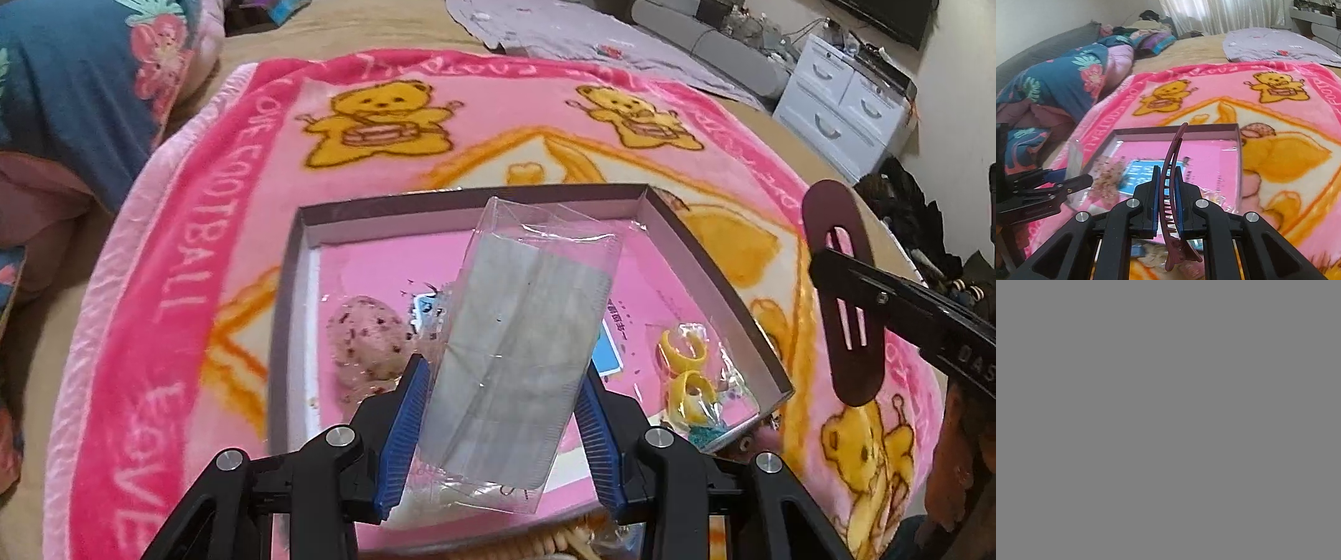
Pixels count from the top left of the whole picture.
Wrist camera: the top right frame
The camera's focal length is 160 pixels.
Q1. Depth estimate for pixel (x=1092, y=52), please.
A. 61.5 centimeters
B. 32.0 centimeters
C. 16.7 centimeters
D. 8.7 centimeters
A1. A

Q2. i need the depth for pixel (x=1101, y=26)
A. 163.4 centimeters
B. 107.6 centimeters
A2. A

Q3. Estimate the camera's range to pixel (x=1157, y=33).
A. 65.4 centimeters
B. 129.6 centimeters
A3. B

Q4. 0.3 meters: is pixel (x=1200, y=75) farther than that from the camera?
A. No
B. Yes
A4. B

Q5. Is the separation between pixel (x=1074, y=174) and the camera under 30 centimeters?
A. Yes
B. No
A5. A

